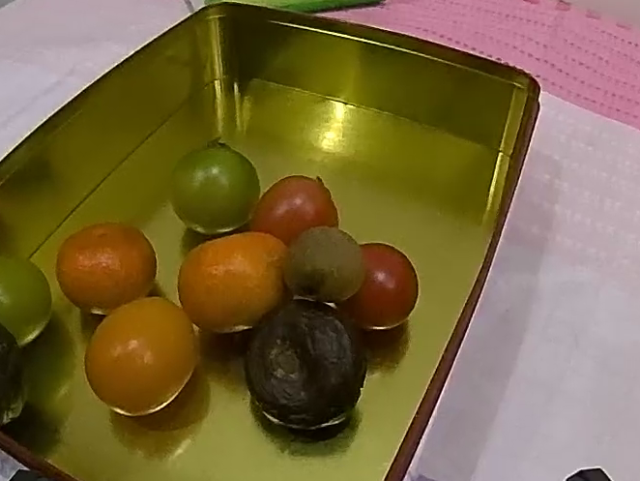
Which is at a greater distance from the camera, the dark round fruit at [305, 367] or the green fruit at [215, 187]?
The green fruit is the farther one.
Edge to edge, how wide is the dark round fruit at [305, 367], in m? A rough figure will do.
Just about 0.04 m.
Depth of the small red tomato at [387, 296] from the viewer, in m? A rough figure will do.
About 0.20 m.
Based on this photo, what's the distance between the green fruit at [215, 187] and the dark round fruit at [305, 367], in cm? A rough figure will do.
9 cm or so.
